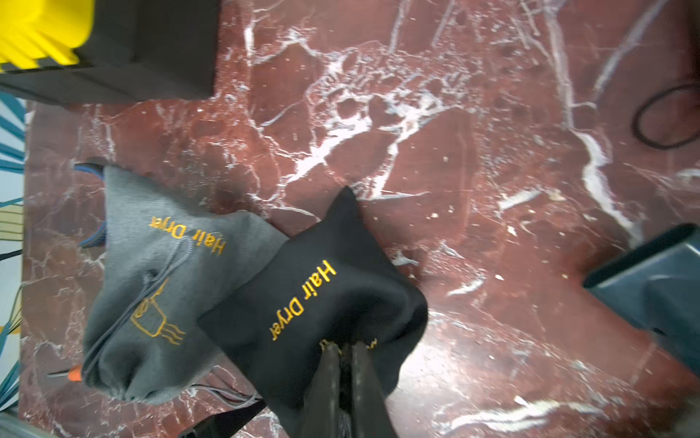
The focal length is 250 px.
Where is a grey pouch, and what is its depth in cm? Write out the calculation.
Position in the image: (183, 254)
Edges: (128, 400), (195, 203)
Apparent size = √((195 − 128)² + (400 − 203)²) = 208 px
Real size ≈ 20.3 cm
Distance = focal length × real size ÷ apparent size = 250 × 20.3 ÷ 208 = 24.4 cm
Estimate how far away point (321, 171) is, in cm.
27.1
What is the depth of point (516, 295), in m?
0.217
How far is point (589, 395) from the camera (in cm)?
20.2
